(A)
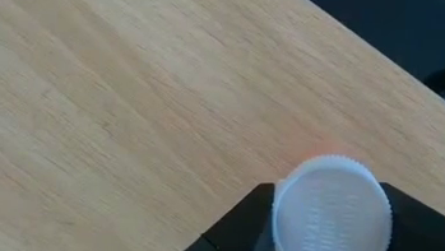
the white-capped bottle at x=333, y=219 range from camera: 8.6 centimetres
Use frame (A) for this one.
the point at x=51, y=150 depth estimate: 16.2 centimetres
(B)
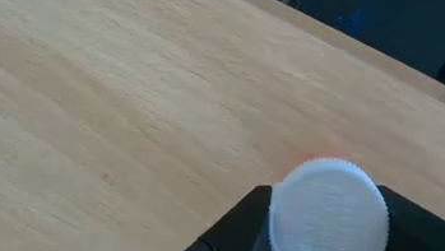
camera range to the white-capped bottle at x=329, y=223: 8.6 centimetres
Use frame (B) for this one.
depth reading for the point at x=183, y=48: 15.3 centimetres
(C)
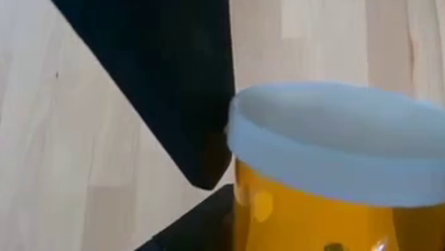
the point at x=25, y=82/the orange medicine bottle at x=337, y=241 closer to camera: the orange medicine bottle at x=337, y=241
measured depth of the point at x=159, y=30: 6.3 centimetres
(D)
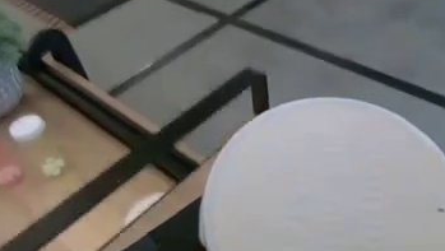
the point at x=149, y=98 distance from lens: 184.5 centimetres
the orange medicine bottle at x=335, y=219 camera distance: 7.2 centimetres
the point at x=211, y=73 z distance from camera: 191.4 centimetres
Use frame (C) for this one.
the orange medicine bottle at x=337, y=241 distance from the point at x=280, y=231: 0.9 centimetres
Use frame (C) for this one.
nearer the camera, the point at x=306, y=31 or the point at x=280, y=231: the point at x=280, y=231
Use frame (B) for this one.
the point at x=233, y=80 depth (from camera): 14.9 centimetres
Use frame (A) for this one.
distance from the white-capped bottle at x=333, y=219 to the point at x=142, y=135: 9.0 centimetres
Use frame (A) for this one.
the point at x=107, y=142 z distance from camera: 15.9 centimetres
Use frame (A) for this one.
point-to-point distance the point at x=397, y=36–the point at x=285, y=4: 49.4 centimetres
